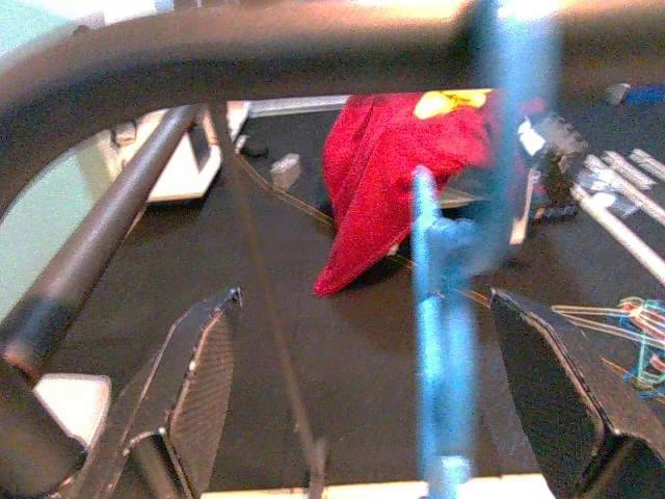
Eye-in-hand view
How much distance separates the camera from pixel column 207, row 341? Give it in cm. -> 8.5 cm.
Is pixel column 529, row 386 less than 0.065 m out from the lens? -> No.
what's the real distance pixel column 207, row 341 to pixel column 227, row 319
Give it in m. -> 0.015 m.
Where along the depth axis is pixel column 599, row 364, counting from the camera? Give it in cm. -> 7.8 cm.
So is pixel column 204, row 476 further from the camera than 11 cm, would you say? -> No.
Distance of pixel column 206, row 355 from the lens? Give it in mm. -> 83 mm.
